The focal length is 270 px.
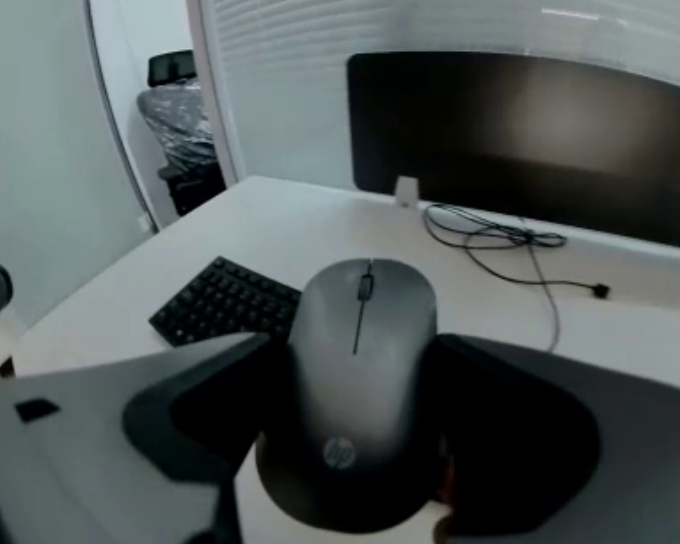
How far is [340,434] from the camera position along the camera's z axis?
82 millimetres

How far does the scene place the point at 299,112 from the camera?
46.7 cm

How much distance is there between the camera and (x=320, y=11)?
1.034 feet

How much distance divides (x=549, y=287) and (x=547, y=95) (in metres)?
0.24

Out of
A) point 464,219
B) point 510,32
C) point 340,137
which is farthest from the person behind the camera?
point 340,137

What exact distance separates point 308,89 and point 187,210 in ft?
3.56

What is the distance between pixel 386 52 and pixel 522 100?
0.20 m

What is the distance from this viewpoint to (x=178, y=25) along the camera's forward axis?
1091 mm

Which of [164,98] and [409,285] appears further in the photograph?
[164,98]

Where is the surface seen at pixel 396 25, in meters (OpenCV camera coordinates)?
(0.085, -0.361, 0.288)

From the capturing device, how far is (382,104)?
0.34 metres

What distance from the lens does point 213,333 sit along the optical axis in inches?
10.89

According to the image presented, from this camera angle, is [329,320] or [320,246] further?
[320,246]

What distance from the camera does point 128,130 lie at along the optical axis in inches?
46.15

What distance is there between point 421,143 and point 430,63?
0.389ft

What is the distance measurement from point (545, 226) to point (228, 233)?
1.737 ft

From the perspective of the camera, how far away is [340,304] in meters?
0.11

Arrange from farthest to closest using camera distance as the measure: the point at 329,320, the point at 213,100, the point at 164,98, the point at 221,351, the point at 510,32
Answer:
1. the point at 164,98
2. the point at 213,100
3. the point at 510,32
4. the point at 329,320
5. the point at 221,351

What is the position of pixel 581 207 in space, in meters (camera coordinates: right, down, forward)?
(0.360, -0.078, 0.307)

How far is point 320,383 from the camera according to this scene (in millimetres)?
91

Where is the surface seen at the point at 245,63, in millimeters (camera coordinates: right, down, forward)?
(-210, -433, 444)

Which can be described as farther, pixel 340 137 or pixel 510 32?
pixel 340 137

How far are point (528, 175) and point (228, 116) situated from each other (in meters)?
0.65
